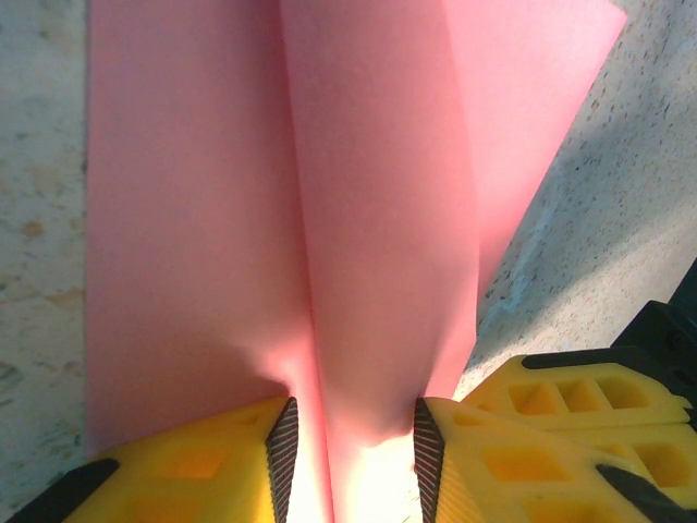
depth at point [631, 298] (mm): 323
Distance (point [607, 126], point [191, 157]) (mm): 136
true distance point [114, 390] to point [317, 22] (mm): 60
